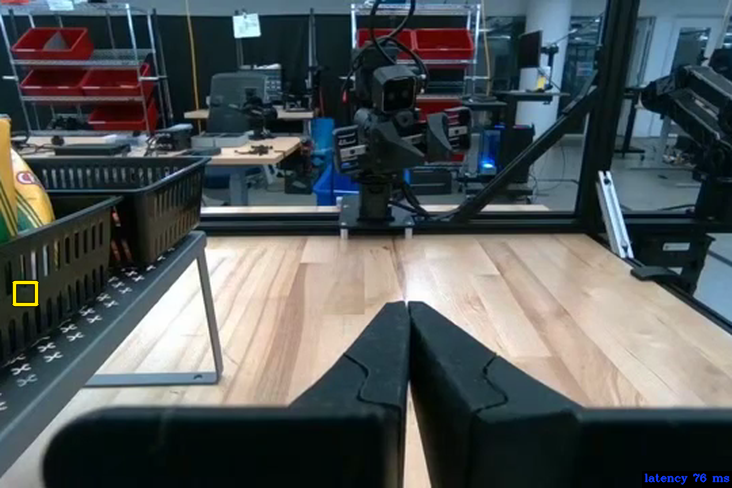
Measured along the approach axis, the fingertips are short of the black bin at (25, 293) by 2.6 inches.
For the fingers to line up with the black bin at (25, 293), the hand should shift 6.0 inches to the left.
